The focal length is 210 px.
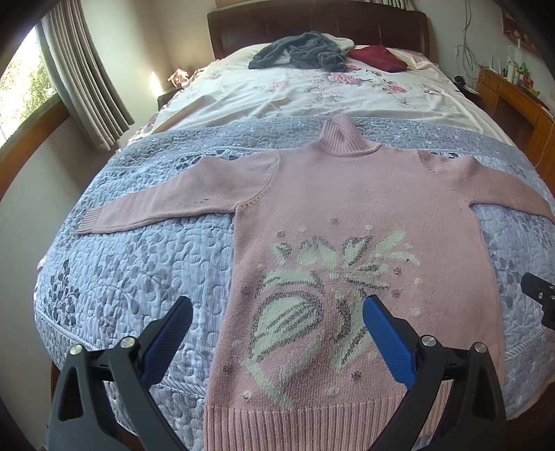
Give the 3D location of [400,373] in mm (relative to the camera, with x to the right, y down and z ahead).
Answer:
(50, 55, 62)

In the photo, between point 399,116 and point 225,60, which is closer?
point 399,116

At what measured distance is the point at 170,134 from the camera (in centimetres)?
57.7

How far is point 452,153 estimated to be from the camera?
0.387 meters

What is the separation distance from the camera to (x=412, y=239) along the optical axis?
0.284 m

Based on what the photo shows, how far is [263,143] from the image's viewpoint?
0.495m

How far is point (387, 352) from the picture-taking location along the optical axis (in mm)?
78

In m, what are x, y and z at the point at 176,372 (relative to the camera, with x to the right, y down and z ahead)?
(-0.132, 0.178, 0.214)

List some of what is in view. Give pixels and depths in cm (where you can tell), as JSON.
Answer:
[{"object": "bed", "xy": [138, 263], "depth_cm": 30.2}, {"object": "dark wooden headboard", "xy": [312, 24]}, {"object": "window", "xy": [20, 90]}, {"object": "floral sheet", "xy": [312, 93], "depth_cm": 67.4}]

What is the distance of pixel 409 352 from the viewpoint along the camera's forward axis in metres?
0.061

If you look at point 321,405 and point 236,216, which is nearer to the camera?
point 321,405

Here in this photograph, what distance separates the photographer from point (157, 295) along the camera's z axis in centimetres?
26.9

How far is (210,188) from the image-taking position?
39.7 cm

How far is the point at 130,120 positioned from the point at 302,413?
1.572 m

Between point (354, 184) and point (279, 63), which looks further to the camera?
point (279, 63)

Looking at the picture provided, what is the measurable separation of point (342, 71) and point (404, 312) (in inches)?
42.70

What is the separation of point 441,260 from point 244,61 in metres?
1.436

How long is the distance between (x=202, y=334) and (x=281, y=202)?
0.243 metres
